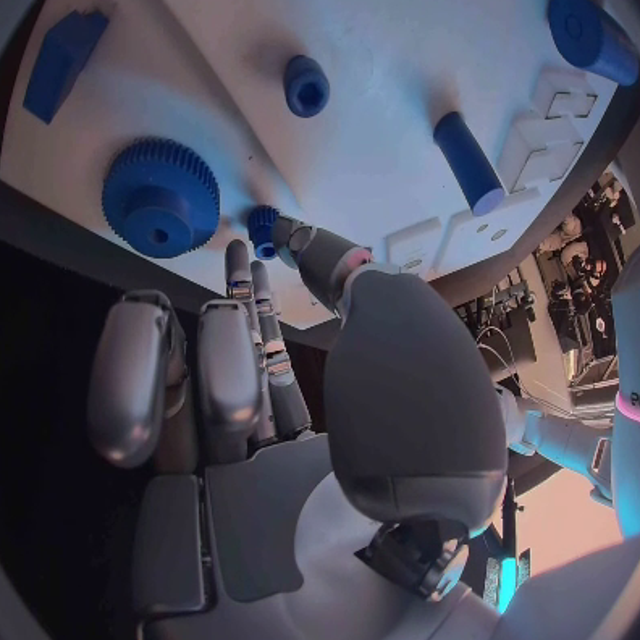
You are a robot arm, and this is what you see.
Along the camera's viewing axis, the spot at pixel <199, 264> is 5.9 inches out.
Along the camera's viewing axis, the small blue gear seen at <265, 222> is 4.6 inches out.
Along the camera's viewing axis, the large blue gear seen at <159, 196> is 2.9 inches out.
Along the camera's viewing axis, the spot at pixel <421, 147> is 3.6 inches out.
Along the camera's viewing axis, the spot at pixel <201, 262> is 5.9 inches out.
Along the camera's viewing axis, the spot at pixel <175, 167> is 2.7 inches out.
